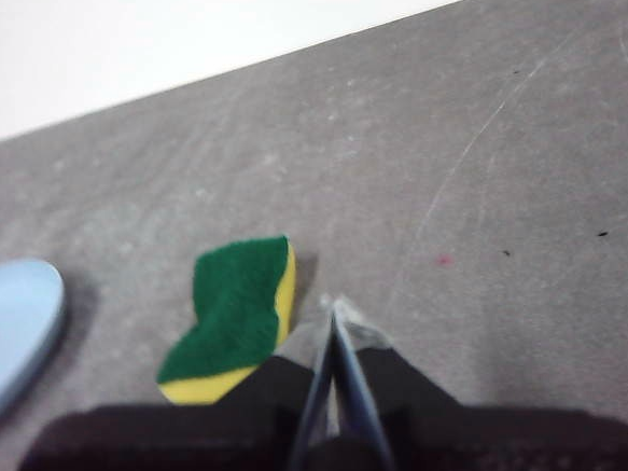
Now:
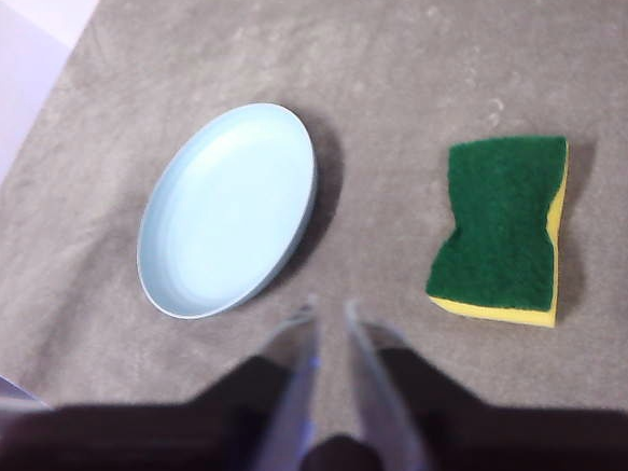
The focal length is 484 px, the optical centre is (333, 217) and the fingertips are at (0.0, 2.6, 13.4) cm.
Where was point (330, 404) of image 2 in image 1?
out of view
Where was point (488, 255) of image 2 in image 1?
[218, 328]
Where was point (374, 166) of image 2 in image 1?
[128, 305]
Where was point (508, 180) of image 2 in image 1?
[241, 269]
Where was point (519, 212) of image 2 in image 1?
[249, 292]
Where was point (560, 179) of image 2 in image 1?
[284, 267]
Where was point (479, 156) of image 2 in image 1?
[219, 256]
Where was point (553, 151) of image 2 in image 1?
[278, 245]
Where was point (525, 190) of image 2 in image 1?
[254, 276]
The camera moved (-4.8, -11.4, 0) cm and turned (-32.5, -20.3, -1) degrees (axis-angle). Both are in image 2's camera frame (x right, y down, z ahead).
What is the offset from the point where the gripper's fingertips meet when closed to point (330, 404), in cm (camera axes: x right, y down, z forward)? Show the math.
Match in image 1: out of view, so can't triangulate
Depth ≈ 31.5 cm
Right of the camera = (x − centre x) × depth / focal length = (330 − 333) × 31.5 / 484 = -0.2 cm
Down from the camera = (y − centre y) × depth / focal length = (404 − 217) × 31.5 / 484 = 12.2 cm
From the fingertips = (right, down, depth) − fingertips = (-0.2, 12.2, 31.5) − (0.0, 2.6, 13.4) = (-0.2, 9.6, 18.1) cm
Would the fingertips close on that exact spot? no
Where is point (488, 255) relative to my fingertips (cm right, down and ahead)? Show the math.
Match in image 1: (218, 328)
Lens distortion: small
Corrected for the turn = (218, 328) rotated by (32.5, 20.3, 1) degrees = (396, 42)
Shift in y = 42 − 255 = -213 px
Pixels from centre = 42 − 217 = -175 px
Depth = (focal length × move down − pixels from centre × move ahead) / shift = (484 × (-11.4) − (-175) × 0) / (-213) = (-5517.6 − 0) / (-213) = -5517.6 / (-213) = 25.9 cm
Right of the camera = (x − centre x) × depth / focal length = (488 − 333) × 25.9 / 484 = 8.3 cm
Down from the camera = (y − centre y) × depth / focal length = (255 − 217) × 25.9 / 484 = 2.0 cm
From the fingertips = (right, down, depth) − fingertips = (8.3, 2.0, 25.9) − (0.0, 2.6, 13.4) = (8.3, -0.6, 12.5) cm
Would the fingertips close on that exact spot? no
